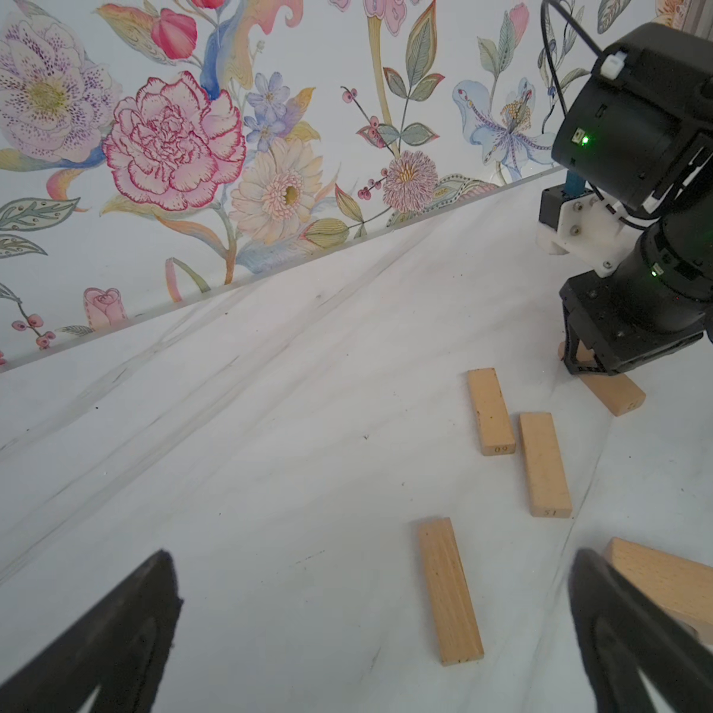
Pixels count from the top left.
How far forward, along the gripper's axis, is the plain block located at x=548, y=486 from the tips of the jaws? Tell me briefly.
15.1 cm more.
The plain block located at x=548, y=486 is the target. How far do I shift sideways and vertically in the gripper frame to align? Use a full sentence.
The gripper should go 12.7 cm to the right and 12.4 cm down.
